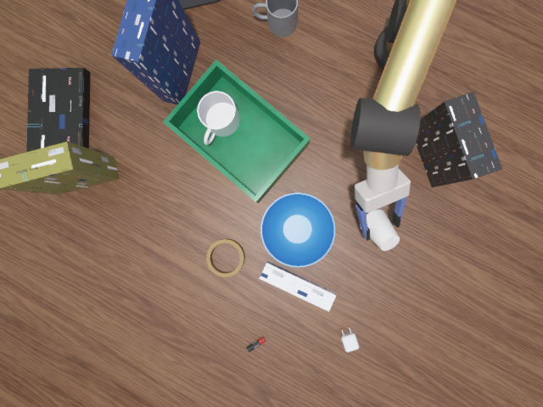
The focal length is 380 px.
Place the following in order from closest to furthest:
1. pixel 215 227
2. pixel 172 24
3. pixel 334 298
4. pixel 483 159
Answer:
pixel 483 159, pixel 172 24, pixel 334 298, pixel 215 227

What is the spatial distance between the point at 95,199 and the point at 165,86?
0.368m

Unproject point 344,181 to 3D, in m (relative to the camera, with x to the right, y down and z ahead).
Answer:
(0.187, -0.057, 0.959)

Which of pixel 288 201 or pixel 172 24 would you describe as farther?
pixel 288 201

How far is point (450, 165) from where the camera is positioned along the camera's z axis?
80.2cm

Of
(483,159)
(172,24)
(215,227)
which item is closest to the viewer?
(483,159)

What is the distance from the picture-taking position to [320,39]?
3.198 feet

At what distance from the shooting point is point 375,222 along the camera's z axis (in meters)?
0.858

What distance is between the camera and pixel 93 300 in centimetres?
98.5

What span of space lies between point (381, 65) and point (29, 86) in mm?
911

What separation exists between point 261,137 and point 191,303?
0.465 m

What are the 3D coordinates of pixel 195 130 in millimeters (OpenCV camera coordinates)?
(-199, -192, 982)

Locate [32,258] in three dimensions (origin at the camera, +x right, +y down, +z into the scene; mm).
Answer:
(-634, 145, 998)

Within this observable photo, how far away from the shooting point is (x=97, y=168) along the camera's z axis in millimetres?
889

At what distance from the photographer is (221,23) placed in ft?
3.250

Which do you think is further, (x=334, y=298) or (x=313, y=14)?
(x=313, y=14)

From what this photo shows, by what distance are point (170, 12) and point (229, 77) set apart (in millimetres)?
201

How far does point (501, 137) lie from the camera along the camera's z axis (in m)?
0.941

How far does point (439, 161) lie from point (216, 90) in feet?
1.888

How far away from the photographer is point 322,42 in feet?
3.196

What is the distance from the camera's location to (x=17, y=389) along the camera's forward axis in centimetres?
98.8

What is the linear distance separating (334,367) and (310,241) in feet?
1.059
